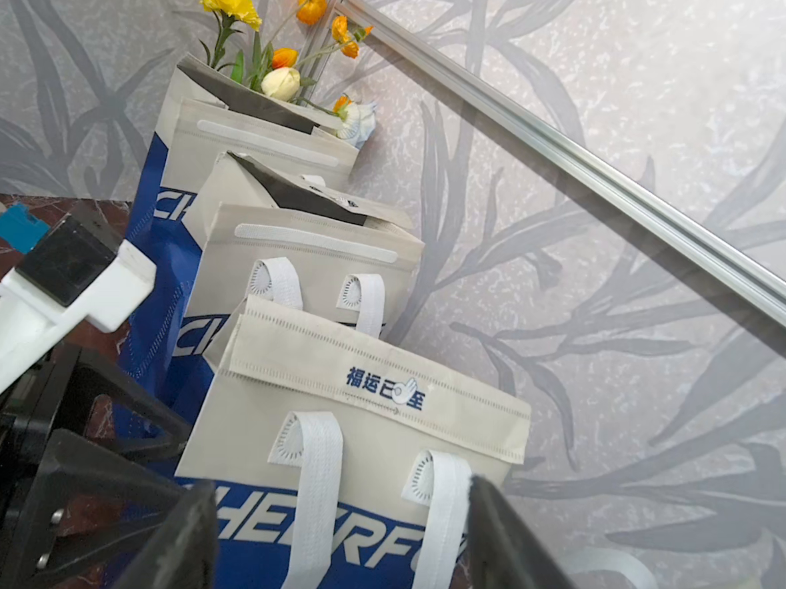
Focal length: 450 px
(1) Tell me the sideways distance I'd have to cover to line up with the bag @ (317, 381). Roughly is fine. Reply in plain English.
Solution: It comes to 14 mm left.
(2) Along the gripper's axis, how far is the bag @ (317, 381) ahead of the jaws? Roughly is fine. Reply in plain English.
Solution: 126 mm forward.
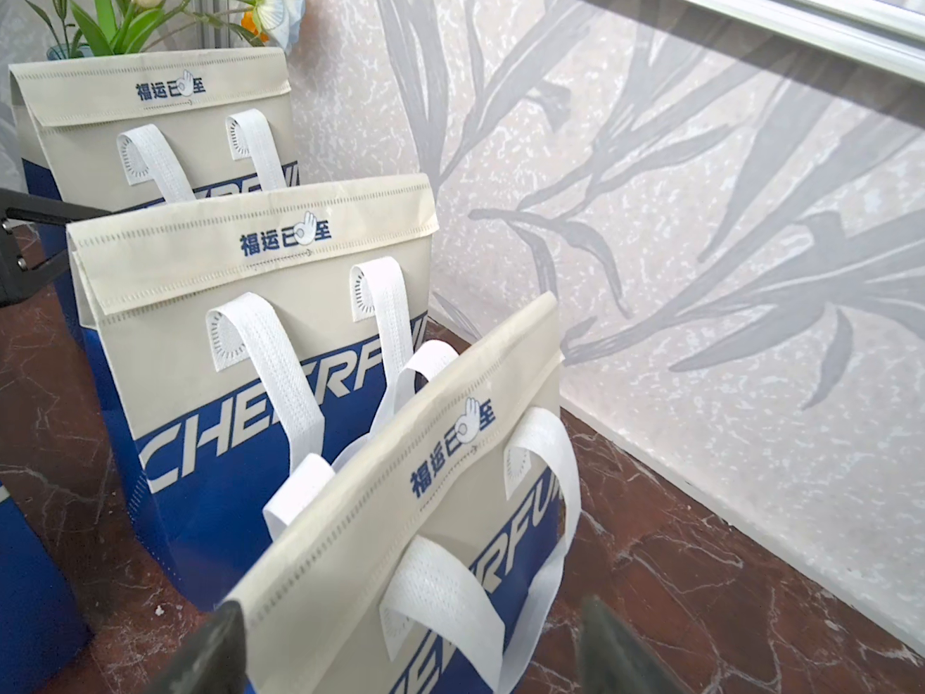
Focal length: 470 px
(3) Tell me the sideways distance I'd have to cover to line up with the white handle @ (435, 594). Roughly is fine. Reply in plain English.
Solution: It comes to 9 mm right.
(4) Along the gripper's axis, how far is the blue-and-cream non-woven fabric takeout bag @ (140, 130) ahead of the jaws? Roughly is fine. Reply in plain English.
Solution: 299 mm forward.
